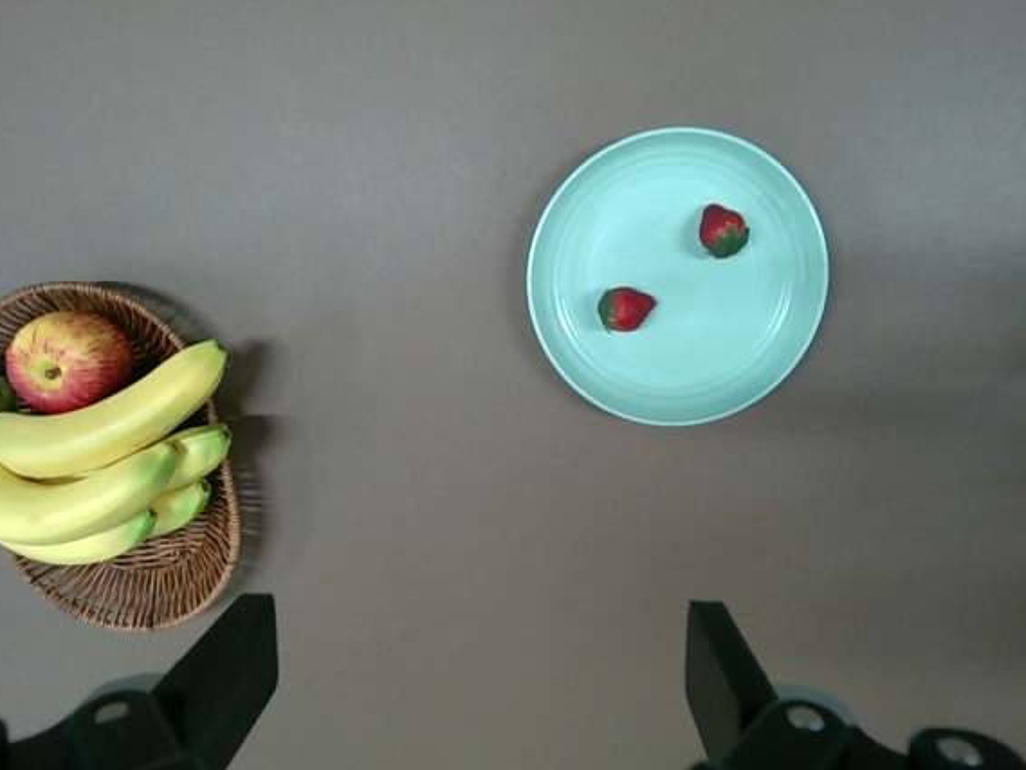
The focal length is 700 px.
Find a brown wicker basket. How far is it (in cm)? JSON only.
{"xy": [163, 583], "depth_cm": 56.4}
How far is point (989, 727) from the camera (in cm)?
54.2
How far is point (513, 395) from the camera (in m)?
0.520
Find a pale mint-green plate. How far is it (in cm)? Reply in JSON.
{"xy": [731, 323], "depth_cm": 48.6}
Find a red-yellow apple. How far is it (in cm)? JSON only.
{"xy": [65, 359], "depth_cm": 46.7}
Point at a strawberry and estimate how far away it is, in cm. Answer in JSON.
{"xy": [622, 309], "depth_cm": 46.6}
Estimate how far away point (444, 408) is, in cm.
52.7
